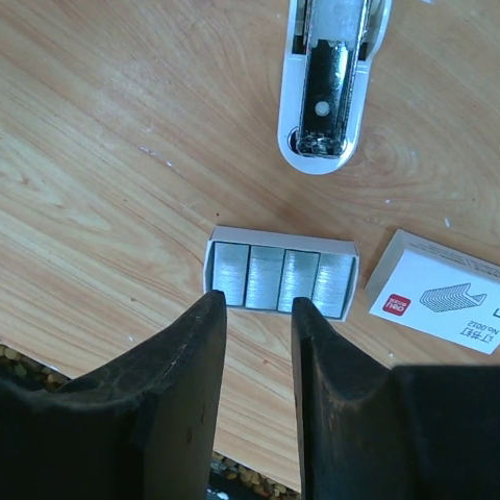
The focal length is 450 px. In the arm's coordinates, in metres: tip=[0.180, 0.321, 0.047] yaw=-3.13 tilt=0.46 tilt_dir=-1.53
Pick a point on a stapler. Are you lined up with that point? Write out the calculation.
Stapler: pixel (335, 26)
Spot straight below the gripper: (260, 274)
Offset right in the image ≈ 0.024 m
Offset up in the image ≈ 0.083 m
Image right, in the arm's axes = (cos(yaw), sin(yaw)) = (cos(-3.13), sin(-3.13)) = (-1.000, -0.012)
Image up, in the arm's axes = (-sin(yaw), cos(yaw)) = (0.012, -1.000)
Move = offset right × image right + offset up × image up = 0.024 × (-1.000, -0.012) + 0.083 × (0.012, -1.000) = (-0.023, -0.083) m
Target = tip + move = (0.180, 0.321) + (-0.023, -0.083) = (0.157, 0.238) m
Length of the move = √((-0.023)² + (-0.083)²) = 0.086 m
Lined up (within 0.02 m)? 0.086 ≥ 0.02, so no
